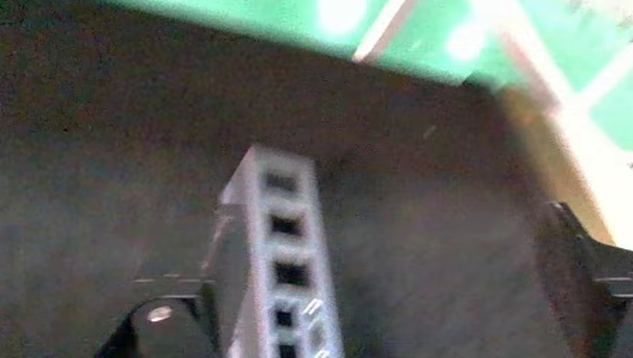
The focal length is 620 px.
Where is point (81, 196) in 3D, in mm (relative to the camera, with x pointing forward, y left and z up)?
(213, 79, -6)

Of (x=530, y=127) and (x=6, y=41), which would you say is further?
(x=530, y=127)

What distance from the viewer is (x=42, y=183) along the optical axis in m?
0.210

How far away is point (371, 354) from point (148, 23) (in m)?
0.168

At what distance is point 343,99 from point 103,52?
0.361 feet

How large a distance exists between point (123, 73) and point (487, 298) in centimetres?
18.3

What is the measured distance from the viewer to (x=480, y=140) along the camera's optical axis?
338mm

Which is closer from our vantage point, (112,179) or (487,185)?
(112,179)

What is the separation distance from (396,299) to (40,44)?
0.171 m

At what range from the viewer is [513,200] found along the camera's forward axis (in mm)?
321

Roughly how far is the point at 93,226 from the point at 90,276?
0.019 meters

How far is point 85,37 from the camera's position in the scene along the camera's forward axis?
0.254 meters

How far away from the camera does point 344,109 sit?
298mm

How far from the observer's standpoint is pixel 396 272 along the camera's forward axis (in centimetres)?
25.8

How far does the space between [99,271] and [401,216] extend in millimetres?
133

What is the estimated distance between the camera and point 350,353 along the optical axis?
0.743 ft

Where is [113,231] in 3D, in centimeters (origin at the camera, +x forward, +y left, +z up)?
(21.1, 6.8, -1.8)

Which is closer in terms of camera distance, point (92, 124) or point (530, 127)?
point (92, 124)

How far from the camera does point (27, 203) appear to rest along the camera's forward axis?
20.3cm

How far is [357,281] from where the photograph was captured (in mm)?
246

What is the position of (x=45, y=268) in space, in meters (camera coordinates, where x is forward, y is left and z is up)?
(0.194, 0.084, -0.028)
